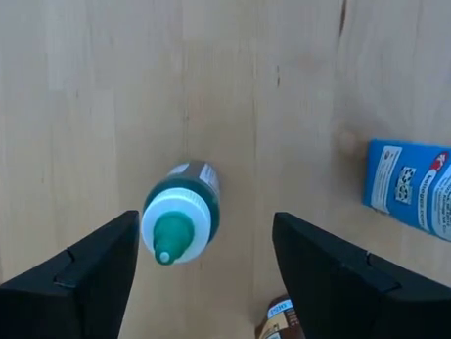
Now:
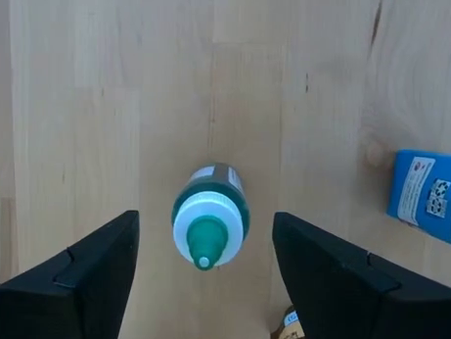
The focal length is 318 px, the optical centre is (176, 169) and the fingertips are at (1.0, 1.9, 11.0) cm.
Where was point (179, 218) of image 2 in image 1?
[147, 215]
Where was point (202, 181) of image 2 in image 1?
[172, 178]
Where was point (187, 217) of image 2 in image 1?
[154, 214]
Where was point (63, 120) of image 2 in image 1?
[39, 123]
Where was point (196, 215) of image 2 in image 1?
[162, 211]
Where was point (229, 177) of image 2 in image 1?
[201, 173]
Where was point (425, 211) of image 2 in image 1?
[394, 198]
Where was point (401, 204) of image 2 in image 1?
[374, 192]
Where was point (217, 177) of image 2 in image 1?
[188, 174]
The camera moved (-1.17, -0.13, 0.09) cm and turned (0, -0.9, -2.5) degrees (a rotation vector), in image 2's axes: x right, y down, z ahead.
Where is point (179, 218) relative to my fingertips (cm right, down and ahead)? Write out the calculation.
In image 1: (147, 215)
Lens distortion: small
Corrected for the turn = (147, 215) rotated by (0, 0.9, 2.5) degrees = (150, 214)
Shift in x = 150 - 179 = -29 px
Pixels from centre = 150 - 176 = -26 px
Depth = (focal length * move right - pixels from centre * move ahead) / shift = (318 * (-1.17) - (-26) * 0.09) / (-29) = (-372.06 - (-2.34)) / (-29) = -369.72 / (-29) = 12.7 cm
Right of the camera = (x - centre x) * depth / focal length = (179 - 176) * 12.7 / 318 = 0.1 cm
Down from the camera = (y - centre y) * depth / focal length = (218 - 169) * 12.7 / 318 = 2.0 cm
From the fingertips = (right, down, depth) - fingertips = (0.1, 2.0, 12.7) - (1.0, 1.9, 11.0) = (-0.9, 0.1, 1.7) cm
Is that point where the fingertips would close? no
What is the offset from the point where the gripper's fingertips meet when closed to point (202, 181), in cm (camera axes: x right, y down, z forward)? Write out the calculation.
In image 1: (172, 178)
Lens distortion: small
Corrected for the turn = (172, 178) rotated by (0, 0.9, 2.5) degrees = (177, 178)
Shift in x = 177 - 202 = -25 px
Pixels from centre = 177 - 176 = 1 px
Depth = (focal length * move right - pixels from centre * move ahead) / shift = (318 * (-1.17) - 1 * 0.09) / (-25) = (-372.06 - 0.09) / (-25) = -372.15 / (-25) = 14.9 cm
Right of the camera = (x - centre x) * depth / focal length = (202 - 176) * 14.9 / 318 = 1.2 cm
Down from the camera = (y - centre y) * depth / focal length = (181 - 169) * 14.9 / 318 = 0.6 cm
From the fingertips = (right, down, depth) - fingertips = (1.2, 0.6, 14.9) - (1.0, 1.9, 11.0) = (0.2, -1.3, 3.9) cm
Is that point where the fingertips would close? no
